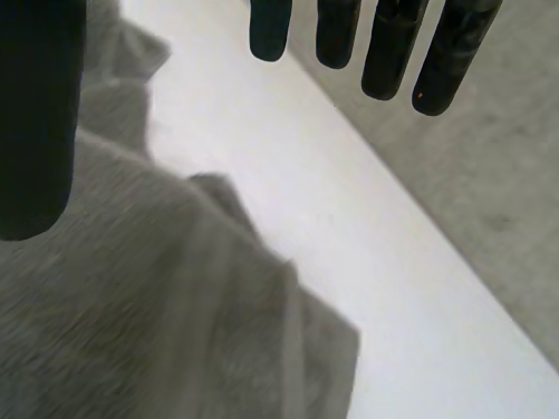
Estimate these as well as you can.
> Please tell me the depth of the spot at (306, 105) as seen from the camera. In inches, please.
26.2 in
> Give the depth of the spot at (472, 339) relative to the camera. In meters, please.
0.519 m
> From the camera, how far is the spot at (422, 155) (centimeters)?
65.8 cm
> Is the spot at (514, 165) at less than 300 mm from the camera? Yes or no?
No
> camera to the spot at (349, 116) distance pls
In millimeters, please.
718 mm
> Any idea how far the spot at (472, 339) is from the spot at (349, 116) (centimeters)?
37.7 cm
